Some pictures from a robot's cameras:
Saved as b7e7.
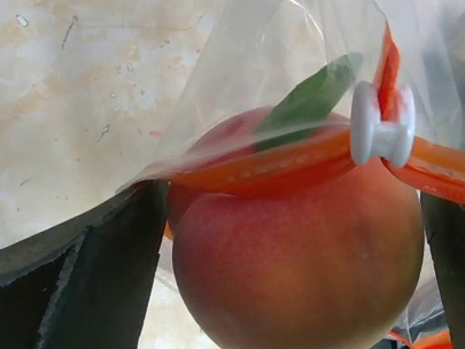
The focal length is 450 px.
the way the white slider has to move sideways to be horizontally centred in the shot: left.
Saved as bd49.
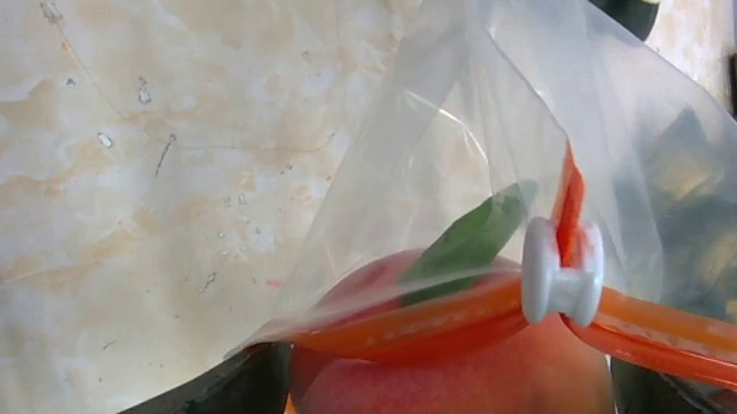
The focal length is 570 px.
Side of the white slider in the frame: right.
